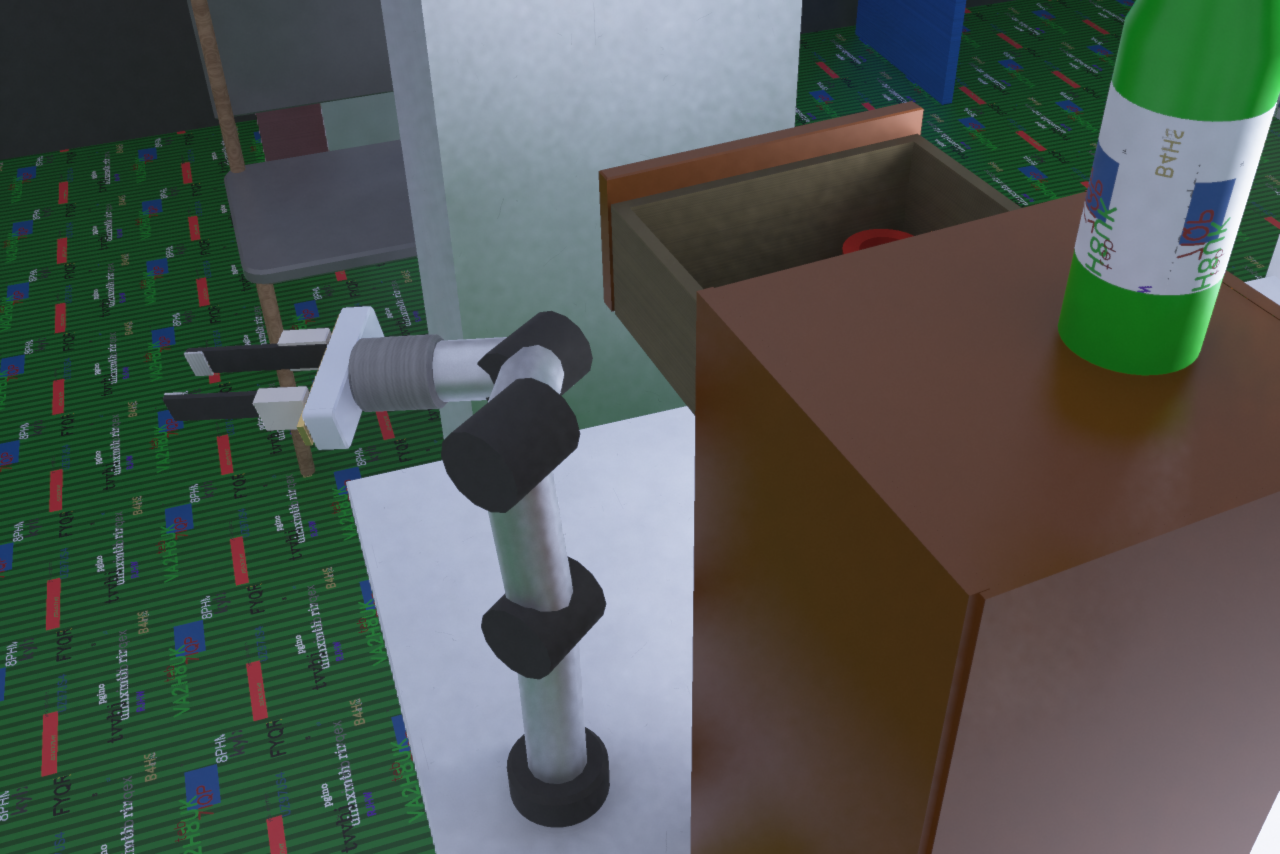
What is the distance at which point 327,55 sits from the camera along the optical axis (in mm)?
2430

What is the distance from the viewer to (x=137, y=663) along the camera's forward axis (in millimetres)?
2132

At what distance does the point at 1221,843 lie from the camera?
2.207 feet

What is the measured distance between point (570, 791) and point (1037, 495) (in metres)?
0.560

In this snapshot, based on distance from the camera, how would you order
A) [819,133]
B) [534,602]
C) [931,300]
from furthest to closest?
[534,602] > [819,133] > [931,300]

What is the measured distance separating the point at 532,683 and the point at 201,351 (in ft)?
1.208

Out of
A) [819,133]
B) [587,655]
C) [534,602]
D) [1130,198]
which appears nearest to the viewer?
[1130,198]

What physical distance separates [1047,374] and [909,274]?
9.3cm

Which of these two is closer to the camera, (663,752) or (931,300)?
(931,300)

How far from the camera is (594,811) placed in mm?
971

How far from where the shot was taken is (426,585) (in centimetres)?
116.9

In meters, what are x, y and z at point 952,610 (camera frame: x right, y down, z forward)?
(0.111, 0.065, 0.462)

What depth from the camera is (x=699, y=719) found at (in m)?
0.782

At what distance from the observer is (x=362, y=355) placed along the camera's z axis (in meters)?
0.942

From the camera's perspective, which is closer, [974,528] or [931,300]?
[974,528]

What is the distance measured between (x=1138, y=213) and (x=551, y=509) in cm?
41.5

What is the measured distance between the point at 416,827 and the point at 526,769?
0.995m

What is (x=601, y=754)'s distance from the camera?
38.49 inches

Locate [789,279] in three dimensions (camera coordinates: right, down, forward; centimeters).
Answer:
(7.0, -6.9, 61.1)

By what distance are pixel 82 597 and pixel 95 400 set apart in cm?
59.0

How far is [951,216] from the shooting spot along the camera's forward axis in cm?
76.4

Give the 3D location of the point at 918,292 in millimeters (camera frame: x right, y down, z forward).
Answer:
(129, -62, 600)
